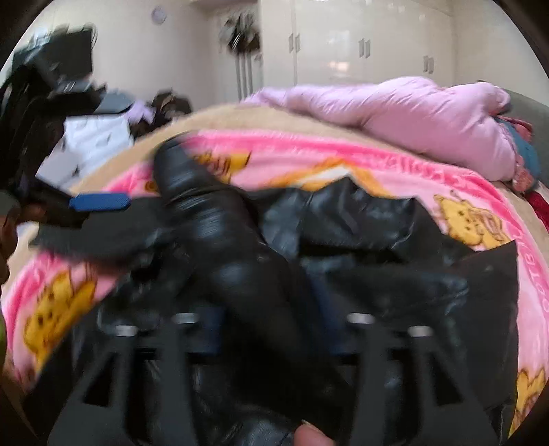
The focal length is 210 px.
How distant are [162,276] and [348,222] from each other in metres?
0.22

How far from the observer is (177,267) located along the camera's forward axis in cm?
21.3

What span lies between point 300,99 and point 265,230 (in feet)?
3.07

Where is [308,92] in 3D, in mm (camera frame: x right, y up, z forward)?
(175, 651, 871)

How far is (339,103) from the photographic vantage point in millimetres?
714

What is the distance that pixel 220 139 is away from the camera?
1.902 ft

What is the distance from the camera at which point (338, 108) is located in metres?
0.72

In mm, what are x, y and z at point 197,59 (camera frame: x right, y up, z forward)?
(-1074, 2383, 2169)

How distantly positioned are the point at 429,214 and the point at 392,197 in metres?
0.10

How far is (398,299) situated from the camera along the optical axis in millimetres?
141

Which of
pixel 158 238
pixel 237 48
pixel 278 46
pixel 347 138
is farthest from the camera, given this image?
pixel 237 48

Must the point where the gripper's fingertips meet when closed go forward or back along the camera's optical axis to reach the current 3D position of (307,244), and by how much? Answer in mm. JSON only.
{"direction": "forward", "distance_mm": 103}

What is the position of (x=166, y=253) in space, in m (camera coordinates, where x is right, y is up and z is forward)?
(-0.123, -0.032, 0.219)

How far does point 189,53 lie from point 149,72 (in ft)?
2.71

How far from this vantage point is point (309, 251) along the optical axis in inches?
9.02

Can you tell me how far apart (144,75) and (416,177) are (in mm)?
2530

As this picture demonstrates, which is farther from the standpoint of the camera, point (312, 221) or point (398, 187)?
point (398, 187)

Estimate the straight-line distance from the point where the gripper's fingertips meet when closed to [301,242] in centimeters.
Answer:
11.3

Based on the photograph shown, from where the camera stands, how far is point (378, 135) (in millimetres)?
662

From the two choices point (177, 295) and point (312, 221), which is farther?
point (312, 221)

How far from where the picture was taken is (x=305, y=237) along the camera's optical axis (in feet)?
0.76

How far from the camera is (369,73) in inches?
68.00

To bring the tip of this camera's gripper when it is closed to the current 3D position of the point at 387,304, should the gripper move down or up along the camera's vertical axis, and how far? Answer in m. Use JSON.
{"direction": "down", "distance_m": 0.026}

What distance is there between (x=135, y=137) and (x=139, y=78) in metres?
0.89

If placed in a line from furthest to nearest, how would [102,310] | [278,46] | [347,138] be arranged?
[278,46]
[347,138]
[102,310]

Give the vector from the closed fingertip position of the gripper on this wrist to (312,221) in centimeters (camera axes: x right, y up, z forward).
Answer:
(4.5, 4.1, 11.4)

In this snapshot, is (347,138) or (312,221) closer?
(312,221)
